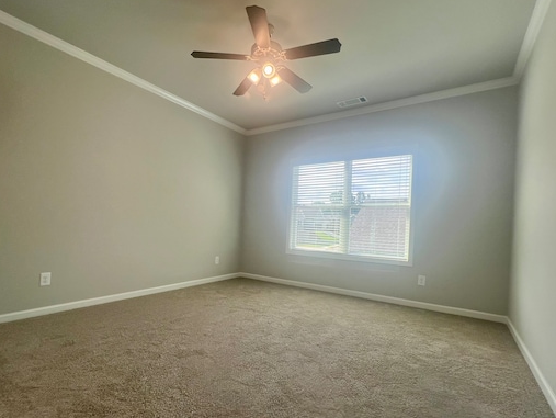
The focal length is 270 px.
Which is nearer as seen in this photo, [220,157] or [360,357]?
[360,357]

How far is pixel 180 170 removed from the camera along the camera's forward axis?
3812 mm

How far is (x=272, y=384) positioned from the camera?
60.4 inches

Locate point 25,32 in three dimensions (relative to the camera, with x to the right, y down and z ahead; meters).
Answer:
(-2.27, -1.57, 2.39)

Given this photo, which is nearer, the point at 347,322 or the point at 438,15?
the point at 438,15

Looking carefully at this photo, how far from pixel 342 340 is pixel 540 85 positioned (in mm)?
2521

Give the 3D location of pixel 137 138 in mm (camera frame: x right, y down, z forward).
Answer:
(-1745, -852, 3296)

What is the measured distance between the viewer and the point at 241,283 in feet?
13.9

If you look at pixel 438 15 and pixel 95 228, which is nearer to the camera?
pixel 438 15

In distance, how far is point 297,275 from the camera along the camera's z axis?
14.0 ft

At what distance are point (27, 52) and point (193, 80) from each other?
4.99 ft

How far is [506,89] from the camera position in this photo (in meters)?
3.18

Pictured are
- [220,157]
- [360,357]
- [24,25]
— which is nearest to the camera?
[360,357]

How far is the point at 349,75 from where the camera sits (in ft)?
10.2

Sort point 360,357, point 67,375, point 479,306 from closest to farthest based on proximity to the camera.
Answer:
point 67,375
point 360,357
point 479,306

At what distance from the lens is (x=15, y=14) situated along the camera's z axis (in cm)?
227

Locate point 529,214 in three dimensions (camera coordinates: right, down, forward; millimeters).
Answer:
(2057, 60, 2363)

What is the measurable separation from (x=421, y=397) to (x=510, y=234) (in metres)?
2.36

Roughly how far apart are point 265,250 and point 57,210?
2.93 m

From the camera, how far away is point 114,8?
218cm

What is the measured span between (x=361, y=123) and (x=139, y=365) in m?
3.84

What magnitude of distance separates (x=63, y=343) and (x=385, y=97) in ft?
13.9

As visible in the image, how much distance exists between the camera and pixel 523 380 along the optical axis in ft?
5.89
